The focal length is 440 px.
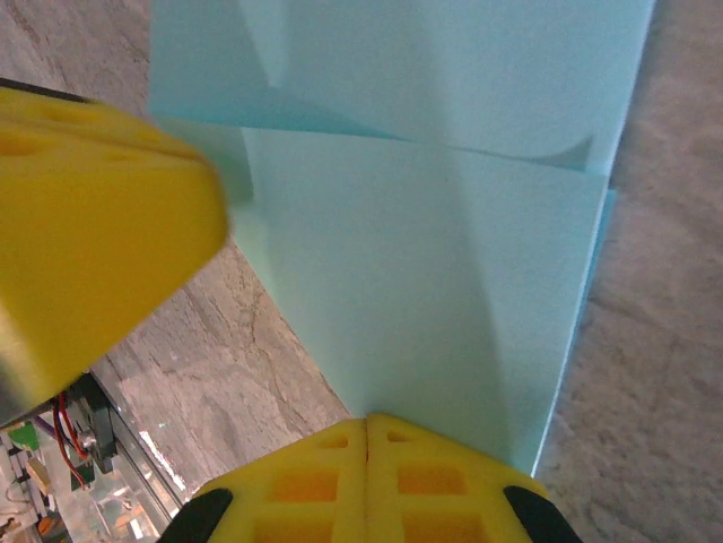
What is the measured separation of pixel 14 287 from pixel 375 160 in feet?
0.178

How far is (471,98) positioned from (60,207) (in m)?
0.056

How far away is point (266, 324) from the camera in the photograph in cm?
11.5

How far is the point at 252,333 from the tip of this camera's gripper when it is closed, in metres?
0.046

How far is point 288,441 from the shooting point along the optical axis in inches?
4.84

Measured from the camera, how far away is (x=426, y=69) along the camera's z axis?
0.063 metres

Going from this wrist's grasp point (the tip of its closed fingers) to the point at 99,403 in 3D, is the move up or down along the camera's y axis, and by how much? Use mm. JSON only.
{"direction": "down", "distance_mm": 50}

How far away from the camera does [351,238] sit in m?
0.083

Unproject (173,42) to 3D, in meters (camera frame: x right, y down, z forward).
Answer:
(-0.048, -0.058, 0.110)

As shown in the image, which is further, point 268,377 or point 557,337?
point 268,377

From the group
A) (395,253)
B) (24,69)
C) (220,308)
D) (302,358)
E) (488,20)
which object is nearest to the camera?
(488,20)

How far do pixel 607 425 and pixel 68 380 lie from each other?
7.7cm

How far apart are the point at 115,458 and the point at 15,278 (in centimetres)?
30.3

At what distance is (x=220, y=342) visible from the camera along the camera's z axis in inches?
5.39

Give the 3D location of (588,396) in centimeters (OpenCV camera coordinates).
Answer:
(3.1, 1.7, 6.0)

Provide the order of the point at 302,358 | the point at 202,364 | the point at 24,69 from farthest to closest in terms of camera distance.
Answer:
the point at 24,69 > the point at 202,364 > the point at 302,358

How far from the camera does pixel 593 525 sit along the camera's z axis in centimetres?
6.5

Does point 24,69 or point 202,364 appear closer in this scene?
point 202,364

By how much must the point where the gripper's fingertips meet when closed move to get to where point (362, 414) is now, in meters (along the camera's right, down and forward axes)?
(-0.001, -0.004, 0.002)

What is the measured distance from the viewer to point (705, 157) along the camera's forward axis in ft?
0.147

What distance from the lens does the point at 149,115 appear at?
5.15 inches

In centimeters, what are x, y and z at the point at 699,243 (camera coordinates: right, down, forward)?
(3.6, -0.3, 4.7)

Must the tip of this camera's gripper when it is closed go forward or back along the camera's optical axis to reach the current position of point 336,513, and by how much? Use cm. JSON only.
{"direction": "back", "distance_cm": 3.5}

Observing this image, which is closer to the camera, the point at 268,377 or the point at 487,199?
the point at 487,199

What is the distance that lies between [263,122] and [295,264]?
0.031 m

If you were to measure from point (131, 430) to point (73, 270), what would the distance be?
0.236 m

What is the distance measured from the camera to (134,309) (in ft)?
0.223
